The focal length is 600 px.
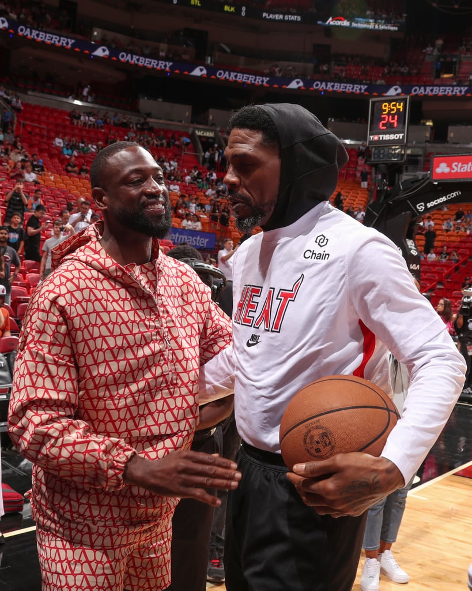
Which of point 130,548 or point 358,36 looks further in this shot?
point 358,36

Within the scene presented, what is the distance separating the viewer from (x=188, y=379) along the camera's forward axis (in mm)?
1828

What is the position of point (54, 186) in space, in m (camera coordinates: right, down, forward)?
(-4.86, -2.91, 15.95)

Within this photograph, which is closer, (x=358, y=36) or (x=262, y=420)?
(x=262, y=420)

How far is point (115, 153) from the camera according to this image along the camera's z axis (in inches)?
74.1

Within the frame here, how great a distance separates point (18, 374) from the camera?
5.25ft

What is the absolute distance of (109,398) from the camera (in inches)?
65.9

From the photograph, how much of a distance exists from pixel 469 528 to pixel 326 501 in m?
3.74

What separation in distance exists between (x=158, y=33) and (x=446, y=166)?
20.9m

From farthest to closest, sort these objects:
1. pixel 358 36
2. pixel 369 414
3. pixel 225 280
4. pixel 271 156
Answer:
pixel 358 36, pixel 225 280, pixel 271 156, pixel 369 414

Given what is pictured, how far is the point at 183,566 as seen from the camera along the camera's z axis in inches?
95.9

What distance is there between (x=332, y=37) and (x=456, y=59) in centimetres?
562

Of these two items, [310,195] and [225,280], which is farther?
[225,280]

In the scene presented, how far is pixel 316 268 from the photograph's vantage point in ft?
5.32

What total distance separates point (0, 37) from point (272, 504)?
23781mm

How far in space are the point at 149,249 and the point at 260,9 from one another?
88.8 feet

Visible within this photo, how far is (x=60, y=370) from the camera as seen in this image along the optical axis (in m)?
1.60

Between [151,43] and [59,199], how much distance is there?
1348 cm

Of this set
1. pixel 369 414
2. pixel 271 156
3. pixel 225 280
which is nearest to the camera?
pixel 369 414

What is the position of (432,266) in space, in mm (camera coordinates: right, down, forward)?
(5763, -837, 17469)

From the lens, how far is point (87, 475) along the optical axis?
1520mm

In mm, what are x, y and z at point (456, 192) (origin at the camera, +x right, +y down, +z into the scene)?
(3263, -1521, 8805)

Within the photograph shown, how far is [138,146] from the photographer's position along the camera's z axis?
6.34ft
